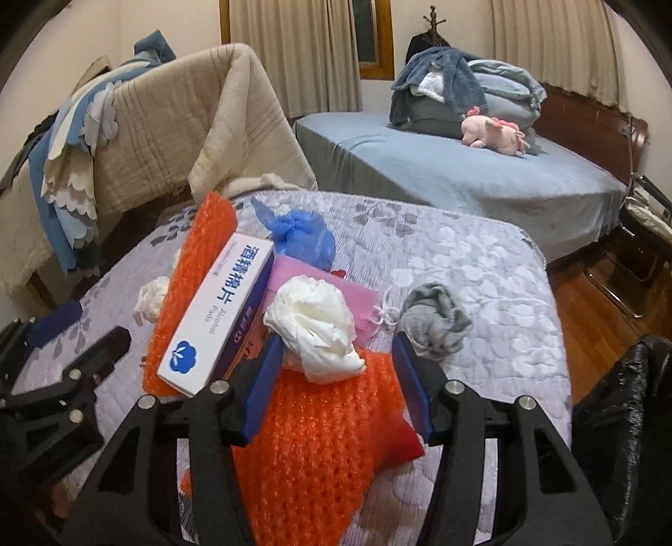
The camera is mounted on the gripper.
> At what distance from the camera does the white crumpled wad seen at column 317, row 326 appear (inches)? Return JSON.
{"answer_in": 4.6}
> How far away from the viewer does the spot at pixel column 292, row 119 sit (inches)? Return JSON.
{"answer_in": 80.9}
> The spot at pixel column 371, row 258 and the spot at pixel column 400, row 129: which one is nearer to the camera? Return JSON.
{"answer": "spot at pixel column 371, row 258"}
